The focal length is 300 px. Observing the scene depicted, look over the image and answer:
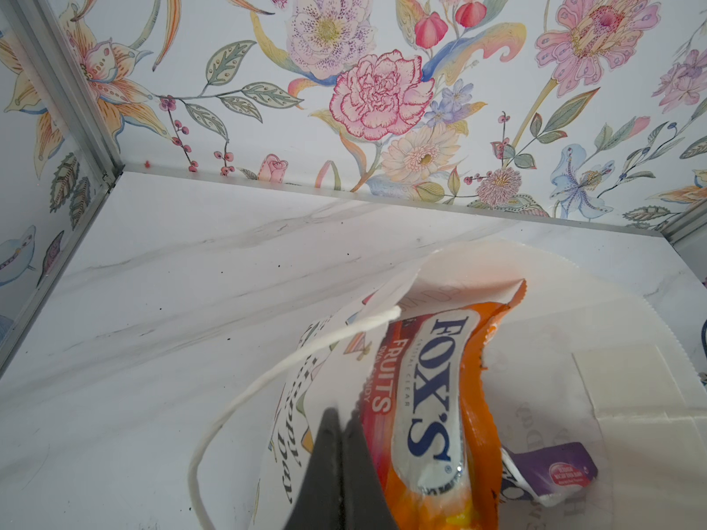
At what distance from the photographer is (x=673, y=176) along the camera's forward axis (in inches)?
24.73

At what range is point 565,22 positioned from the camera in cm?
40.3

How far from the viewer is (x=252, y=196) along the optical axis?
19.73 inches

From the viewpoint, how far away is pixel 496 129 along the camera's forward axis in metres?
0.515

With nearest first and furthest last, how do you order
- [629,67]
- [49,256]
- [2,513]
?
[2,513]
[49,256]
[629,67]

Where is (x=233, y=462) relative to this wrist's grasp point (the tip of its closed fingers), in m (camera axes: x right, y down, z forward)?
(-0.119, 0.141, 0.207)

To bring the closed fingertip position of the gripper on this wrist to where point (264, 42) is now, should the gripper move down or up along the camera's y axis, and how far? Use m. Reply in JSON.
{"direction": "up", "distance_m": 0.327}

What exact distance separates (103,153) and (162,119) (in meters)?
0.113

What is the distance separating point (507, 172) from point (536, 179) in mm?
71

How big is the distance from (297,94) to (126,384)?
41.6 centimetres

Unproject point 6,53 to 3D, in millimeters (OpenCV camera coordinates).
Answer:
(-401, -229, 319)

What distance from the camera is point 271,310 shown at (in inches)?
15.70

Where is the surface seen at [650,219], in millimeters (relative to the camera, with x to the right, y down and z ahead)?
(692, -101, 721)

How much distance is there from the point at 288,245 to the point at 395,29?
0.316 meters

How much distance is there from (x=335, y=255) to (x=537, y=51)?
1.312 feet

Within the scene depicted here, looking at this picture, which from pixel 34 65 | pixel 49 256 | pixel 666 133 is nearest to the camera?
pixel 34 65

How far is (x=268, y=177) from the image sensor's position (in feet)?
1.781

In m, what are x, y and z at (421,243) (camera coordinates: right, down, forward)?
(0.118, -0.036, 0.524)

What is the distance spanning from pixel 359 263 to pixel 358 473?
0.406 meters

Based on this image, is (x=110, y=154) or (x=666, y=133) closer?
(x=110, y=154)

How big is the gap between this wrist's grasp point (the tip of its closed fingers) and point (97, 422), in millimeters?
341

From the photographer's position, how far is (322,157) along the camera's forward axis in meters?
0.521

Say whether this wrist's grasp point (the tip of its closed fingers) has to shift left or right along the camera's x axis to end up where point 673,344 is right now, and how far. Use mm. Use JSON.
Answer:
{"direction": "right", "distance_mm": 212}

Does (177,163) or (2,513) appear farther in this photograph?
(177,163)

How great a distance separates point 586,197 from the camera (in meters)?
0.655

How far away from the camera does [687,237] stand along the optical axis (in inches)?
27.83

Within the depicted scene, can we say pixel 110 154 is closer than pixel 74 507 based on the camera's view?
No
